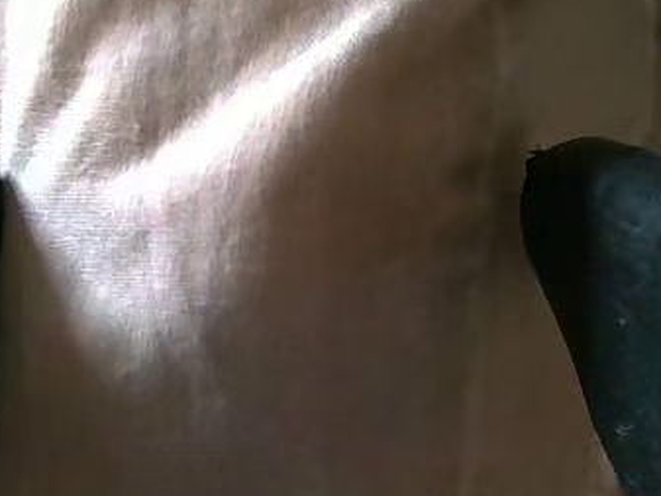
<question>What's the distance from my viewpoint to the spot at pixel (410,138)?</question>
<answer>The spot at pixel (410,138) lies at roughly 8.7 cm from the camera.</answer>
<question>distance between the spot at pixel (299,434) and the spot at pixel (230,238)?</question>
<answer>The spot at pixel (299,434) and the spot at pixel (230,238) are 2.5 cm apart.</answer>
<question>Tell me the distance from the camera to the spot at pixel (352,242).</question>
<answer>From where the picture was taken, the spot at pixel (352,242) is about 8.6 cm away.</answer>
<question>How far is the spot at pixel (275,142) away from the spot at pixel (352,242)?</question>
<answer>The vector from the spot at pixel (275,142) to the spot at pixel (352,242) has a length of 1.4 cm.</answer>
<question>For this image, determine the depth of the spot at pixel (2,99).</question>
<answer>Seen from the camera, the spot at pixel (2,99) lies at a depth of 9.1 cm.</answer>
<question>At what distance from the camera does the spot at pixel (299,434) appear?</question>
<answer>The camera is separated from the spot at pixel (299,434) by 9.0 cm.</answer>
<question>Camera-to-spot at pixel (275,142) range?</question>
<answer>The depth of the spot at pixel (275,142) is 8.1 cm.</answer>
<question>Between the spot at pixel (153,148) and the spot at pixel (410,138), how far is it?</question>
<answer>A straight line from the spot at pixel (410,138) to the spot at pixel (153,148) would be 2.8 cm long.</answer>
